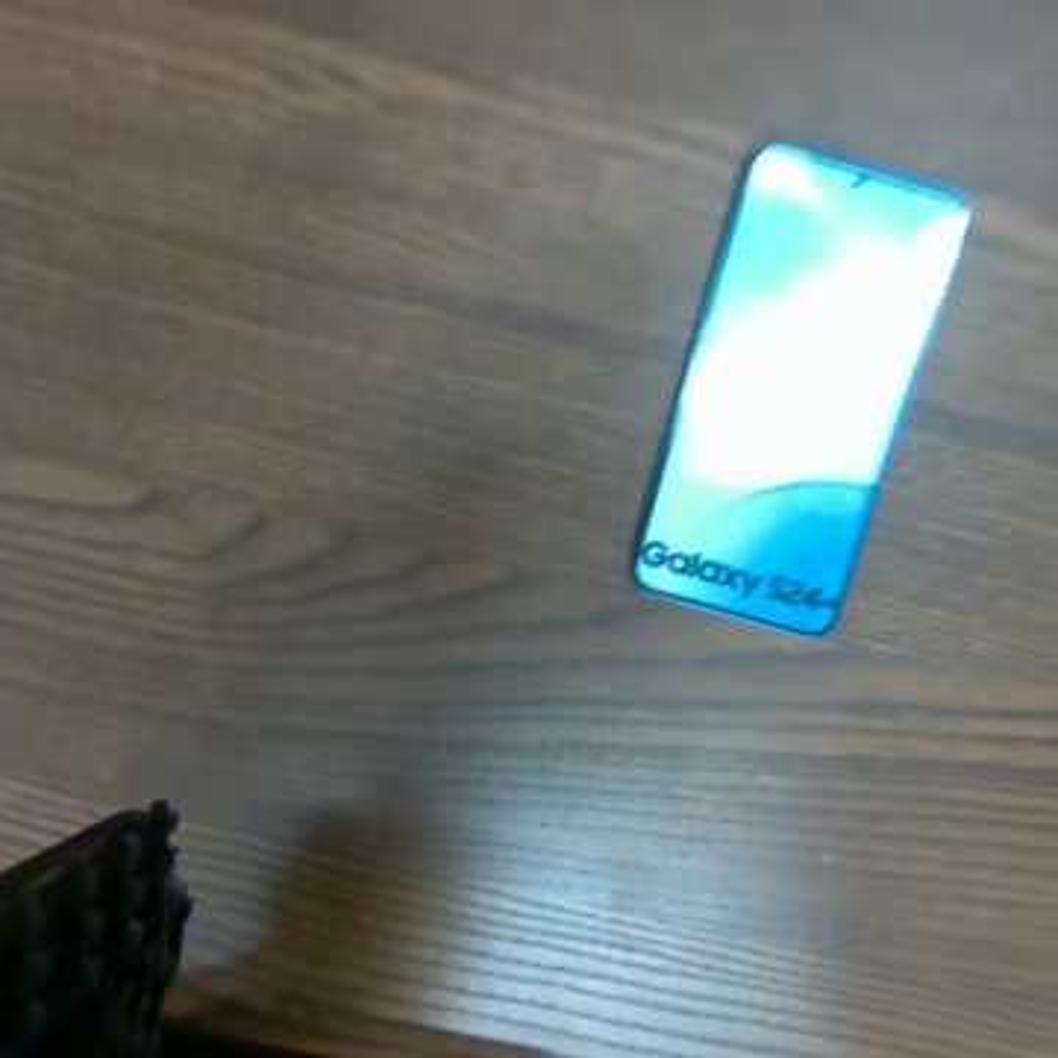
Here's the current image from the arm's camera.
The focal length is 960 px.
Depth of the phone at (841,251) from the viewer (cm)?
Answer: 32.2
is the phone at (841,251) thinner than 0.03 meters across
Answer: Nope.
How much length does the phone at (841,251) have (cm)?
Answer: 15.8
